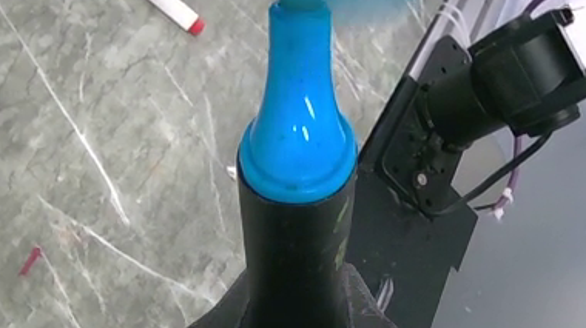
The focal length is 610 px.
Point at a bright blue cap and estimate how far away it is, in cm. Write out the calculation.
Location: (296, 148)
Opposite edges: (294, 202), (307, 11)
Apparent size = √((307 - 294)² + (202 - 11)²) = 191 px
Real size ≈ 2.4 cm
Depth = focal length × real size / apparent size = 610 × 2.4 / 191 = 7.7 cm
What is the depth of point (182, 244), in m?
0.360
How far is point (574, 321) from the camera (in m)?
0.590
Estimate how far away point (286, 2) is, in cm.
6.9
